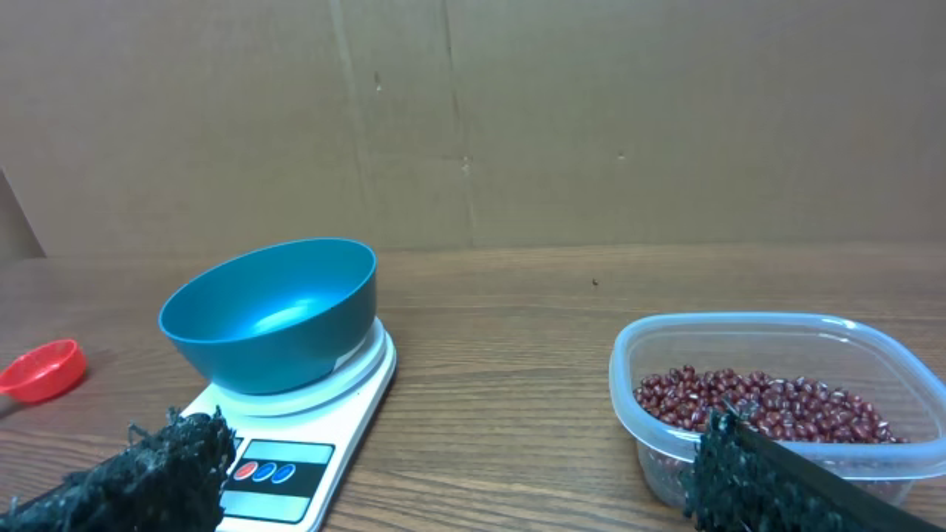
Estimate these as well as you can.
lateral move to align with the blue bowl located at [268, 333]: Left 13.1 centimeters.
lateral correction for the white scale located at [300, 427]: Left.
the white scale forward distance from tips along the approach axis: 18.9 centimeters.
the blue bowl forward offset from the gripper tips along the approach axis: 19.1 centimeters.
